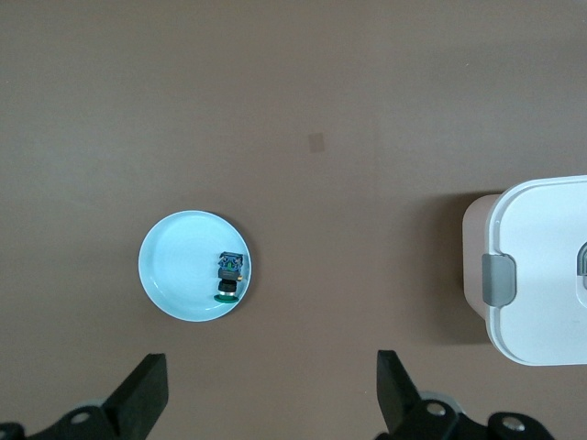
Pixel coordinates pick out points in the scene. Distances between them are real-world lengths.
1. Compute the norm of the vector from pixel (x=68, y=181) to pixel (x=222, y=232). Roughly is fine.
Around 27 cm.
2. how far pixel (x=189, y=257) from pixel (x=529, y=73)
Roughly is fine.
The distance is about 62 cm.
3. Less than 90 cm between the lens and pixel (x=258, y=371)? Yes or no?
Yes
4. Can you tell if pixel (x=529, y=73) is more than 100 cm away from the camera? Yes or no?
No
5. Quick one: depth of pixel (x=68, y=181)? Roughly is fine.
59 cm from the camera.
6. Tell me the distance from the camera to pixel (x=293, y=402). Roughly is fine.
The camera is 62 cm from pixel (x=293, y=402).
